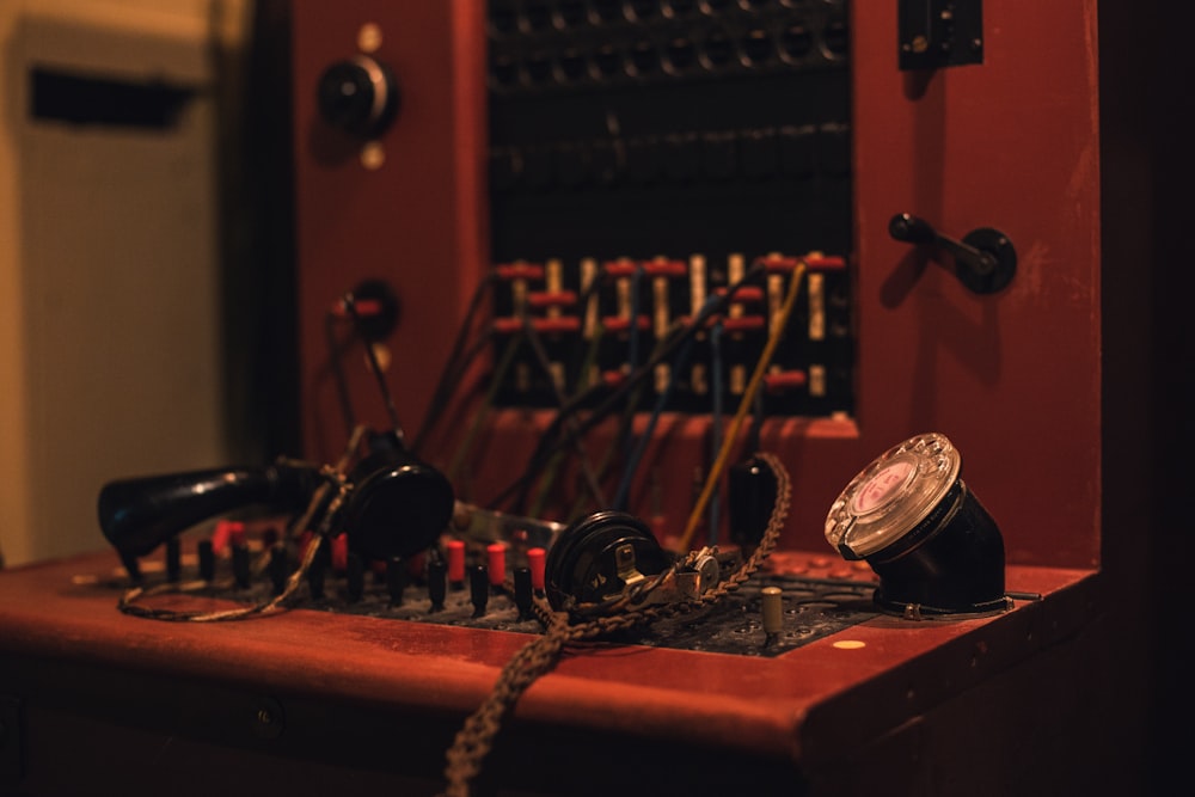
**The clear plastic dial cover: less than 3 ft from camera? Reply YES or NO.**
NO

**I'm trying to figure out how much farther back the round black knob at (359, 96) is than the headphone earpiece at (600, 559). Any idea?**
~1.2 ft

**Guess how far the black telephone receiver is from the lens.**
~4.5 ft

**Which of the spot at pixel (445, 53) and the spot at pixel (251, 681) is at the front, depth-wise?**
the spot at pixel (251, 681)

**I'm wondering how far the round black knob at (359, 96) is from the yellow cable at (742, 408).**
~1.1 ft

**Tell me the distance between the camera and the yellow cable.**
~4.9 ft

